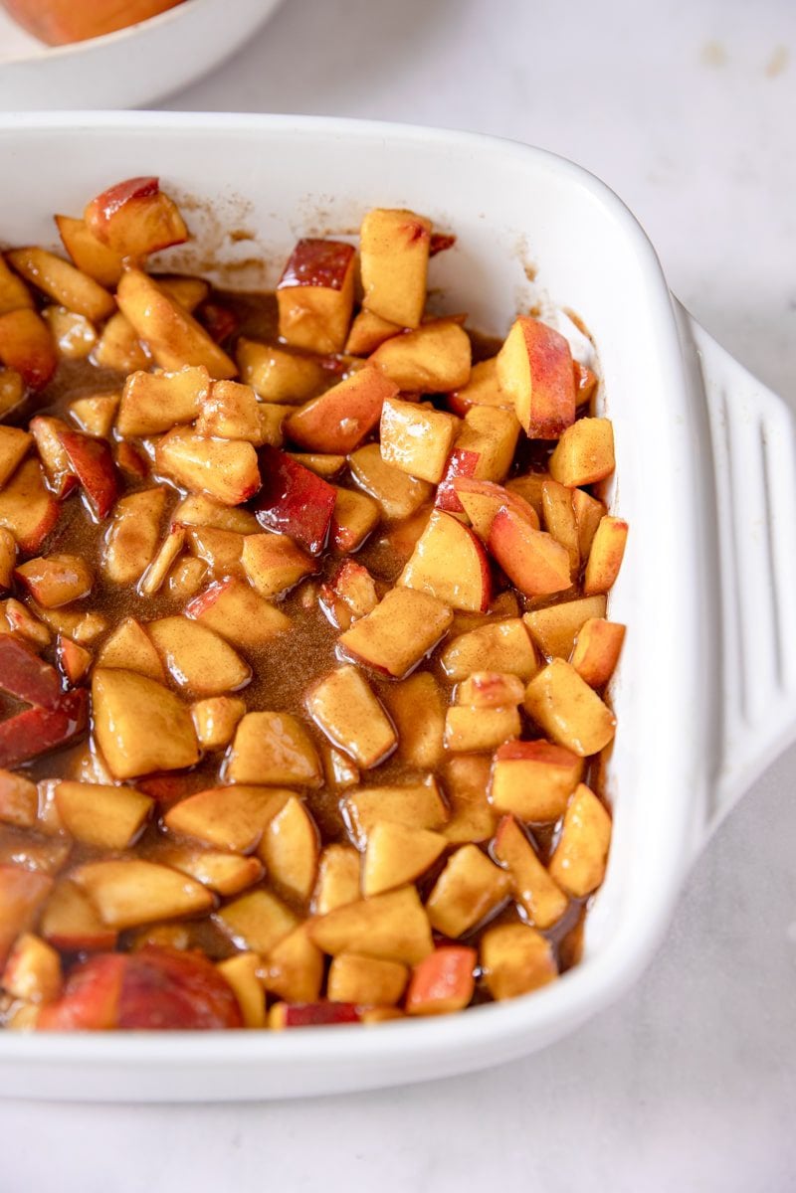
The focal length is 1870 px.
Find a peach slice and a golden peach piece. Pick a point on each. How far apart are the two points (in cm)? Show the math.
Peach slice: pixel (227, 815), depth ≈ 48.1 cm
Golden peach piece: pixel (139, 891), depth ≈ 46.8 cm
Difference across the image ≈ 2.7 cm
Depth difference = 48.1 - 46.8 = 1.3 cm
Distance = √(difference across the image² + depth difference²) = √(2.7² + 1.3²) = 3.0 cm
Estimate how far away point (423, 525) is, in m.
0.54
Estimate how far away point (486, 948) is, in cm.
46.7
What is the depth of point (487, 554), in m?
0.52
